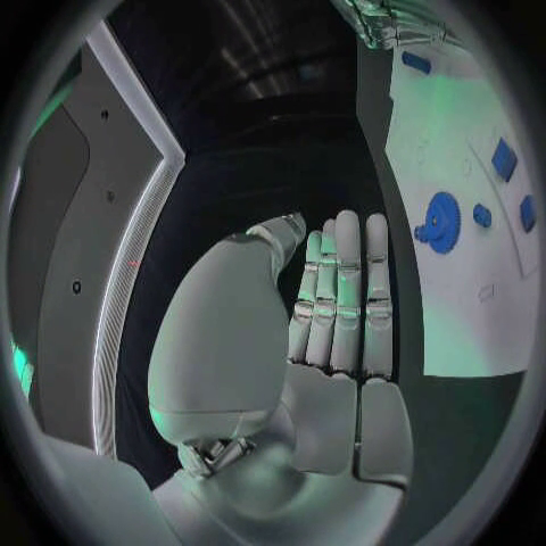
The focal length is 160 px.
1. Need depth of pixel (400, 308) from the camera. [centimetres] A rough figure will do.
27
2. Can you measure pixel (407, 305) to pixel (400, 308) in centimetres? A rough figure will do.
3
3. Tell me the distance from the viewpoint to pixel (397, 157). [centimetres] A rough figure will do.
23
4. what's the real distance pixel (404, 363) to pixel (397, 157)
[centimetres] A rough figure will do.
34
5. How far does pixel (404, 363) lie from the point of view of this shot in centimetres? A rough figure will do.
22
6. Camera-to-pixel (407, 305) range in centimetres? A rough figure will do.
24
